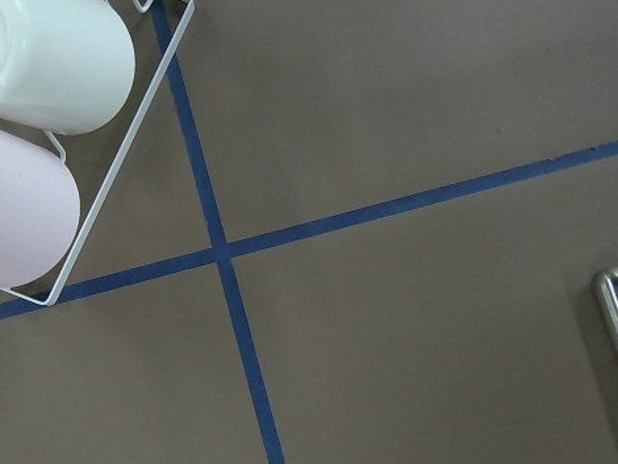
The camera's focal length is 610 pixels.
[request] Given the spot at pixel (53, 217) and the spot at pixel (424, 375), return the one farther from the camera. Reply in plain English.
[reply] Checking the spot at pixel (53, 217) against the spot at pixel (424, 375), the farther from the camera turns out to be the spot at pixel (424, 375).
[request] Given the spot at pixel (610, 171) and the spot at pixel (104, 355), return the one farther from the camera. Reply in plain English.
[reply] Checking the spot at pixel (610, 171) against the spot at pixel (104, 355), the farther from the camera turns out to be the spot at pixel (610, 171).
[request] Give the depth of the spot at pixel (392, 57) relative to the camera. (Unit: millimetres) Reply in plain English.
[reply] The spot at pixel (392, 57) appears at a camera distance of 432 mm.
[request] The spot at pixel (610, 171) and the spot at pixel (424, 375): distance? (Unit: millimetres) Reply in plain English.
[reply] Straight-line distance, the spot at pixel (610, 171) to the spot at pixel (424, 375): 193 mm.
